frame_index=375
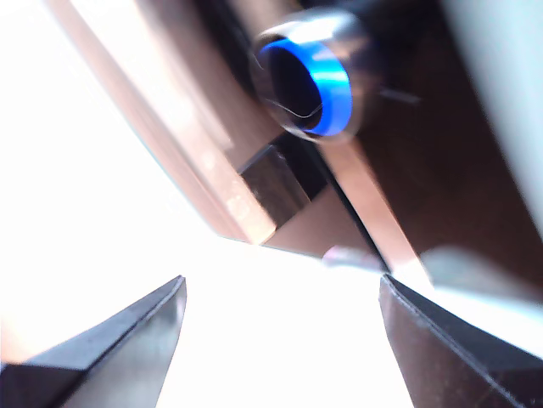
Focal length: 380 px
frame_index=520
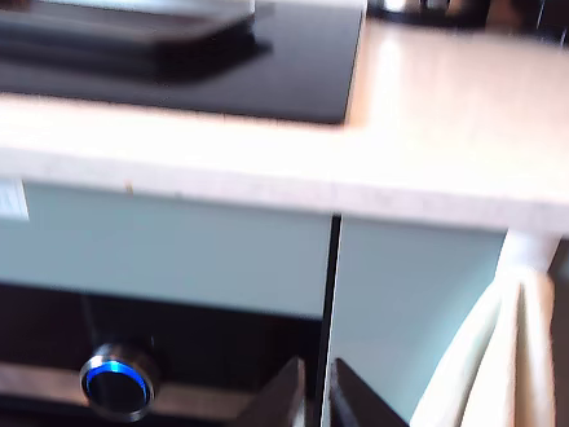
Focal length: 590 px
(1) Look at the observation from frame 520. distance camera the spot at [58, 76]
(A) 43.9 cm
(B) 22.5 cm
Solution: (A)
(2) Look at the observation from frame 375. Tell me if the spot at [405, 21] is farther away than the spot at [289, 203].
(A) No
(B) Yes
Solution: (A)
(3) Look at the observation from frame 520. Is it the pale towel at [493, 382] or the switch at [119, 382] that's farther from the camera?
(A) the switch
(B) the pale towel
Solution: (A)
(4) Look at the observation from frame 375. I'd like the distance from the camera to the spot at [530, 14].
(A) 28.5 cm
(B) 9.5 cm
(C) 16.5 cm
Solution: (B)
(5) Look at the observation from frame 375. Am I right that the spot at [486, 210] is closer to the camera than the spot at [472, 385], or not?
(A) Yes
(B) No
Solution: (B)
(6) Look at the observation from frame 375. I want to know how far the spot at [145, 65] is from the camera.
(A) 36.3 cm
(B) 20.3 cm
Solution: (B)
